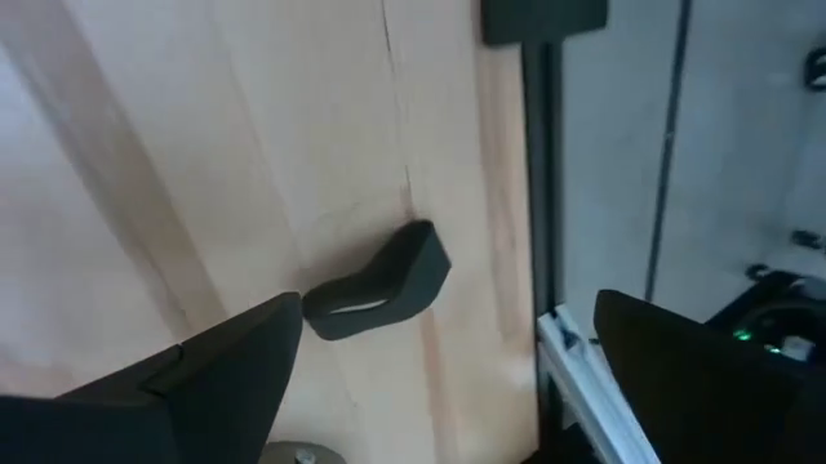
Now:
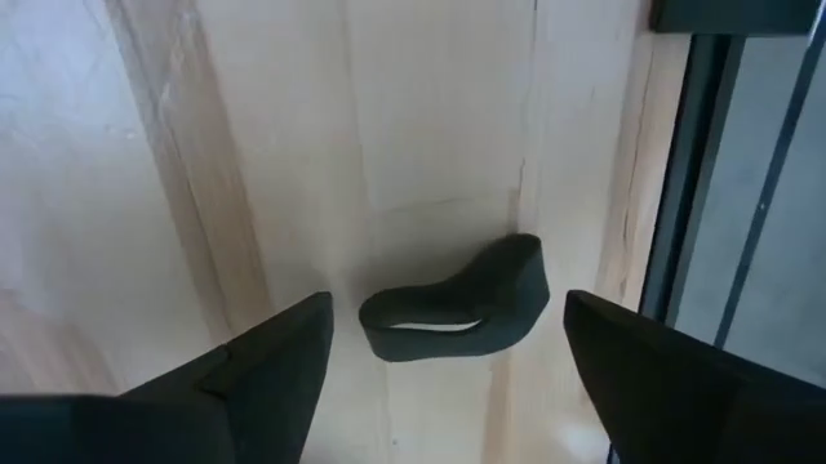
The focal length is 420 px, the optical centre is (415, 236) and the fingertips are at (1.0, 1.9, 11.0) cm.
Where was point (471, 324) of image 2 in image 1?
[392, 297]
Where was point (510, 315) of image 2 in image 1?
[419, 283]
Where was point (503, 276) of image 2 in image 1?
[408, 259]
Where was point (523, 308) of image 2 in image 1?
[428, 276]
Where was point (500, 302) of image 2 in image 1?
[408, 279]
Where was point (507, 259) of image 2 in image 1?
[407, 245]
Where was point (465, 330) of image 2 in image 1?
[388, 303]
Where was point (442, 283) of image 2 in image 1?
[360, 271]
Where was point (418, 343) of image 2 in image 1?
[352, 321]
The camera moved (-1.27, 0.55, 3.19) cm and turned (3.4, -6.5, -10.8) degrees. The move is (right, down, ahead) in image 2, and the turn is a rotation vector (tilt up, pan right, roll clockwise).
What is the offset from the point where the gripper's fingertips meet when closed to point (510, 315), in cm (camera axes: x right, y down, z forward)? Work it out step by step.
Match in image 1: (419, 283)
Lens distortion: small
With the camera's turn undone = (419, 283) rotated by (-3.4, 6.5, 10.8) degrees = (455, 313)
Shift in x = 455 - 510 = -55 px
Pixels from centre = 455 - 415 = 40 px
Depth = (focal length × move right - pixels from centre × move ahead) / shift = (420 × (-1.27) - 40 × 3.19) / (-55) = (-533.4 - 127.6) / (-55) = -661 / (-55) = 12.0 cm
Right of the camera = (x - centre x) × depth / focal length = (510 - 415) × 12.0 / 420 = 2.7 cm
Down from the camera = (y - centre y) × depth / focal length = (315 - 236) × 12.0 / 420 = 2.3 cm
Offset = (right, down, depth) - fingertips = (2.7, 2.3, 12.0) - (1.0, 1.9, 11.0) = (1.7, 0.4, 1.0) cm
Would the fingertips close on that exact spot? maybe
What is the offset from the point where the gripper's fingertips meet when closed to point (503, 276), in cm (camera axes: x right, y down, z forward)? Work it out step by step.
Match in image 1: (408, 259)
Lens distortion: small
With the camera's turn undone = (408, 259) rotated by (-3.4, 6.5, 10.8) degrees = (449, 287)
Shift in x = 449 - 503 = -54 px
Pixels from centre = 449 - 415 = 34 px
Depth = (focal length × move right - pixels from centre × move ahead) / shift = (420 × (-1.27) - 34 × 3.19) / (-54) = (-533.4 - 108.46) / (-54) = -641.86 / (-54) = 11.9 cm
Right of the camera = (x - centre x) × depth / focal length = (503 - 415) × 11.9 / 420 = 2.5 cm
Down from the camera = (y - centre y) × depth / focal length = (276 - 236) × 11.9 / 420 = 1.1 cm
Offset = (right, down, depth) - fingertips = (2.5, 1.1, 11.9) - (1.0, 1.9, 11.0) = (1.5, -0.8, 0.9) cm
Would the fingertips close on that exact spot? maybe
